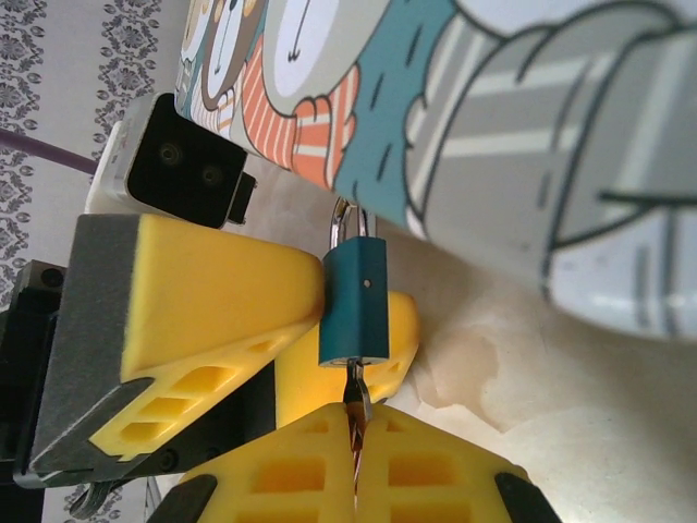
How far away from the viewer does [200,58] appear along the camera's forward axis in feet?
0.406

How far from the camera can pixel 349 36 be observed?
60 millimetres

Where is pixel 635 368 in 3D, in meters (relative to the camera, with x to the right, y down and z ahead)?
(0.062, 0.022, 0.092)

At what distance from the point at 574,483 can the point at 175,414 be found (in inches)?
3.70

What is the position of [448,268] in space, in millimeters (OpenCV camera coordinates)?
(33, 1, 141)

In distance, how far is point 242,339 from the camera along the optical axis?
80mm

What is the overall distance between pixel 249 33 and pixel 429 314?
0.326ft

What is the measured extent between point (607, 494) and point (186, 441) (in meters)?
0.117

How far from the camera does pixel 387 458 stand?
0.069 metres

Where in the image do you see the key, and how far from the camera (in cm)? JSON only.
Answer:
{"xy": [354, 397], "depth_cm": 8.9}

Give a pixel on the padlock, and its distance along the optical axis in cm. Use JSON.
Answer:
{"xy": [354, 296], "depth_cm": 8.7}

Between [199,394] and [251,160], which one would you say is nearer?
[199,394]

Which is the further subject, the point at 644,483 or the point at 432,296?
the point at 432,296

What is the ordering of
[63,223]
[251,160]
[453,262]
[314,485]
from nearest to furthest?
[314,485] < [453,262] < [251,160] < [63,223]

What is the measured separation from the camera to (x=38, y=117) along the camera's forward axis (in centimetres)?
55.2

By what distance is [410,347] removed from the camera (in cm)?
12.0

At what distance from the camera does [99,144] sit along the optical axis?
0.590 meters

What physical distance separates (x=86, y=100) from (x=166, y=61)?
0.415 feet

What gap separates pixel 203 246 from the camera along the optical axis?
0.084 meters
